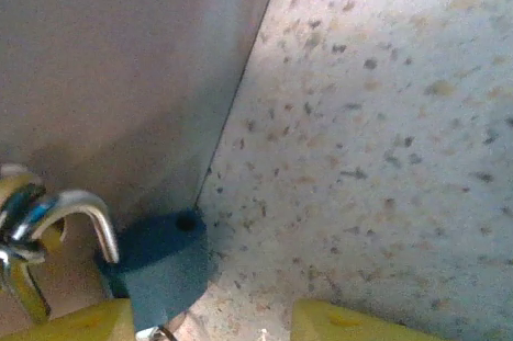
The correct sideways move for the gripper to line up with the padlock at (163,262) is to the left.
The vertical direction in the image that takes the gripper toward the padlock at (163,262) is up.
